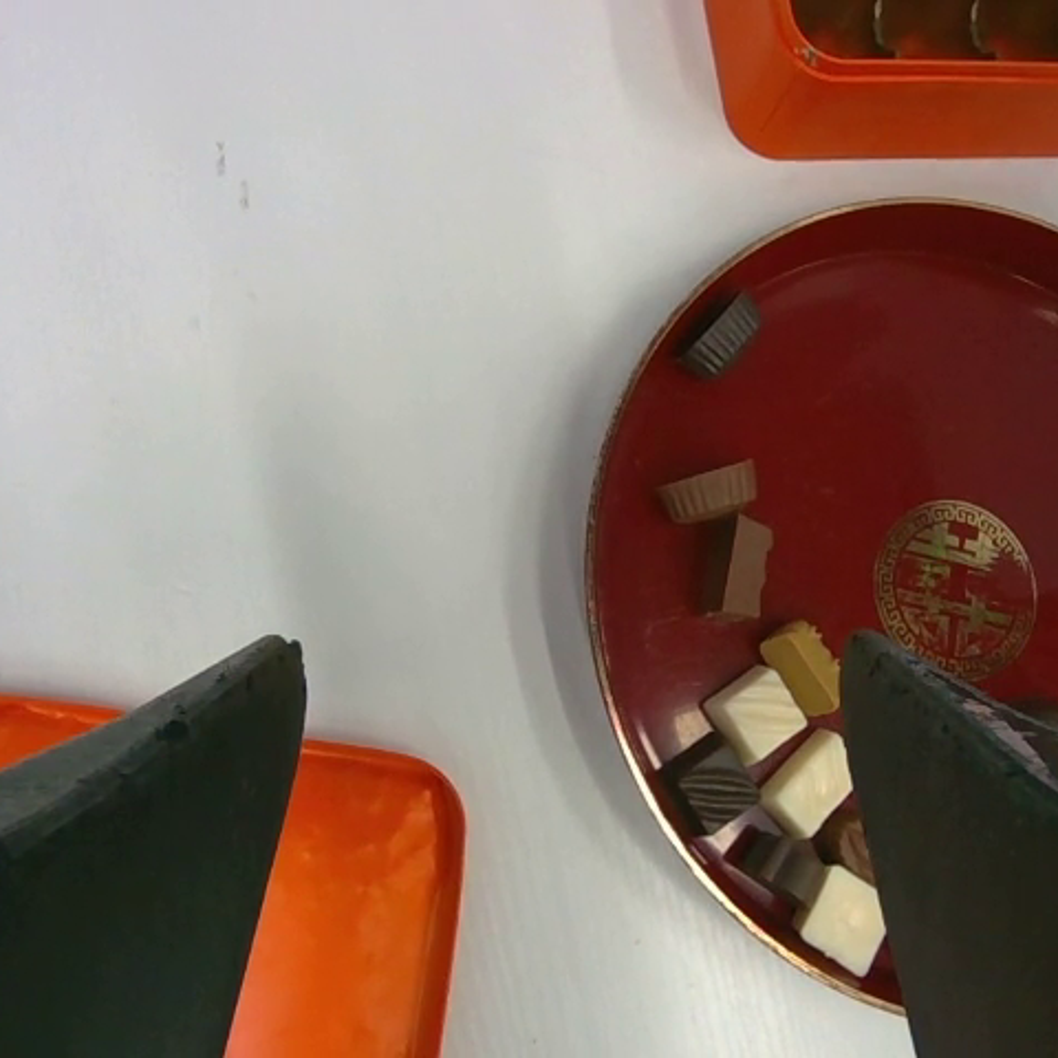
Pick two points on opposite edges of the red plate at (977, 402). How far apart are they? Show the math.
Real size ≈ 19.9 cm
Opposite edges: (670, 322), (1037, 693)
Size in pixels = √((1037 − 670)² + (693 − 322)²) = 522 px
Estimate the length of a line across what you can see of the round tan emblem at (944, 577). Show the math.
Real size ≈ 6.8 cm
Opposite edges: (885, 544), (1033, 627)
Size in pixels = √((1033 − 885)² + (627 − 544)²) = 170 px
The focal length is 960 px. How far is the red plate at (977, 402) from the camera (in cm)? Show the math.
Depth = focal length × real size ÷ size in pixels = 960 × 19.9 ÷ 522 = 36.6 cm
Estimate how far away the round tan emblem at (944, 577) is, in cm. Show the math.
Depth = focal length × real size ÷ size in pixels = 960 × 6.8 ÷ 170 = 38.4 cm
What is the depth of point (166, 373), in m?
0.32
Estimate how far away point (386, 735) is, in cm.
31.2
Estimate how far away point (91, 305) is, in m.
0.32
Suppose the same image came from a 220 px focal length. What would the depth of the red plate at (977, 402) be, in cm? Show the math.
Depth = focal length × real size ÷ size in pixels = 220 × 19.9 ÷ 522 = 8.4 cm
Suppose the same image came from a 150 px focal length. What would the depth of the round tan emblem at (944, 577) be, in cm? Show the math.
Depth = focal length × real size ÷ size in pixels = 150 × 6.8 ÷ 170 = 6.0 cm
